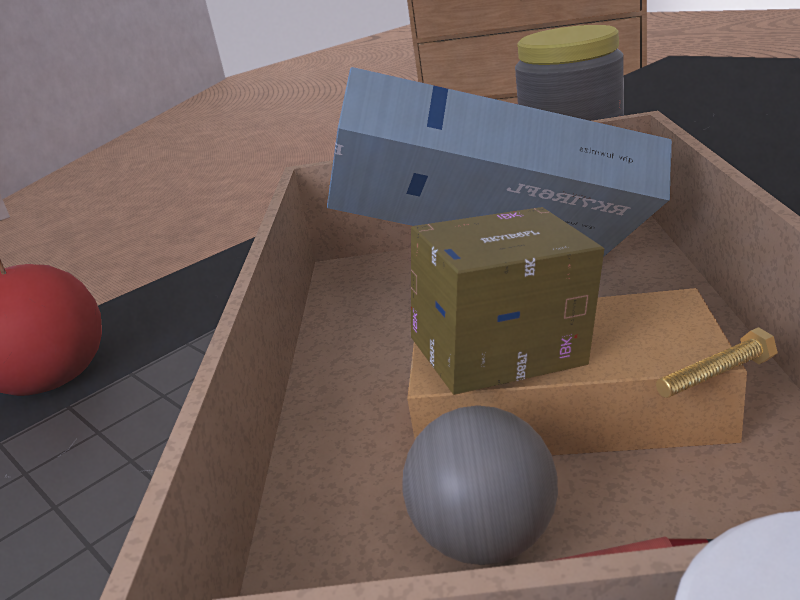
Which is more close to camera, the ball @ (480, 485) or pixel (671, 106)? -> ball @ (480, 485)
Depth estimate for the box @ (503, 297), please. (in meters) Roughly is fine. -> 0.28
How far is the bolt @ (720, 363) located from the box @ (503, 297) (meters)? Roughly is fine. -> 0.09
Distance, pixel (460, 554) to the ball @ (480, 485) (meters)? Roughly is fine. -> 0.03
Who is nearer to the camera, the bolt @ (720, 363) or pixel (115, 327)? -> bolt @ (720, 363)
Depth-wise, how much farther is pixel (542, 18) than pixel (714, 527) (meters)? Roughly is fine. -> 1.59
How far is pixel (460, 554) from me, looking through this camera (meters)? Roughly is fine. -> 0.25
